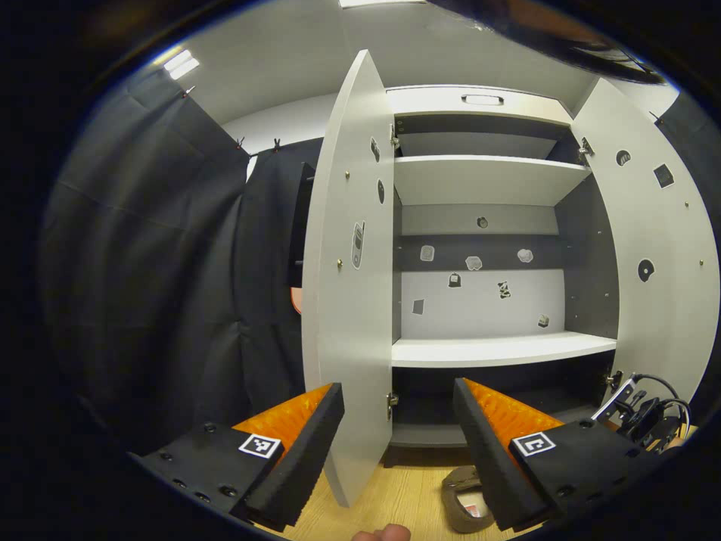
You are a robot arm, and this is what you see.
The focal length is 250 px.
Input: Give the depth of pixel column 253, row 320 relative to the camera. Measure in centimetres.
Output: 98.7 centimetres
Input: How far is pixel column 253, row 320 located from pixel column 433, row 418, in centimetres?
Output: 84.9 centimetres
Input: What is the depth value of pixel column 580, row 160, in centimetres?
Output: 35.1 centimetres
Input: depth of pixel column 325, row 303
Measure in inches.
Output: 6.9 inches
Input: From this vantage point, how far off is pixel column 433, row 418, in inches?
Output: 17.1 inches
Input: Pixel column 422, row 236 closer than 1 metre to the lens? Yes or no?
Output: yes
